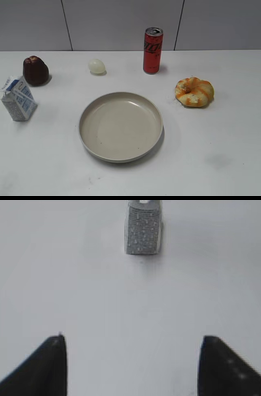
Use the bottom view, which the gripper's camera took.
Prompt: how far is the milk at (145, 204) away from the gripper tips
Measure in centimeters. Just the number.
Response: 25.8

